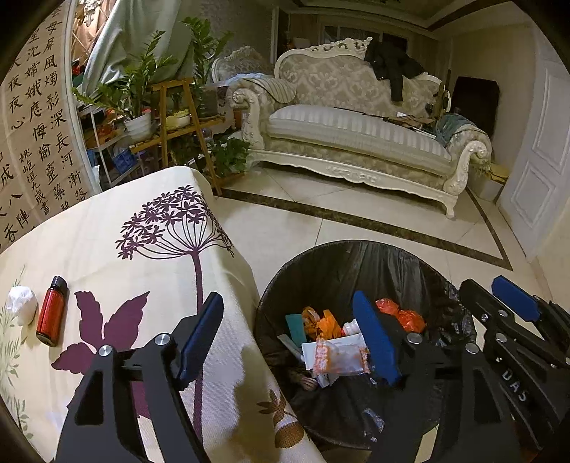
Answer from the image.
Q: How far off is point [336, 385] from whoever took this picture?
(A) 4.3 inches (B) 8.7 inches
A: (B)
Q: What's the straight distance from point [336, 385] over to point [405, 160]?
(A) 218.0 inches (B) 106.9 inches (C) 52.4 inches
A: (C)
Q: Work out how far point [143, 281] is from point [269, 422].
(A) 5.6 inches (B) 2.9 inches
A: (A)
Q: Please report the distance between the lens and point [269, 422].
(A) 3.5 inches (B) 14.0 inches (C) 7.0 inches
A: (A)
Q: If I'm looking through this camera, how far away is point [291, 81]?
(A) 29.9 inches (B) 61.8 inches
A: (B)
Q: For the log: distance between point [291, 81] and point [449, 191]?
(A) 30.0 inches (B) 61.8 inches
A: (B)
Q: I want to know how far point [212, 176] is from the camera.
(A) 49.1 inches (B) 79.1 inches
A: (A)
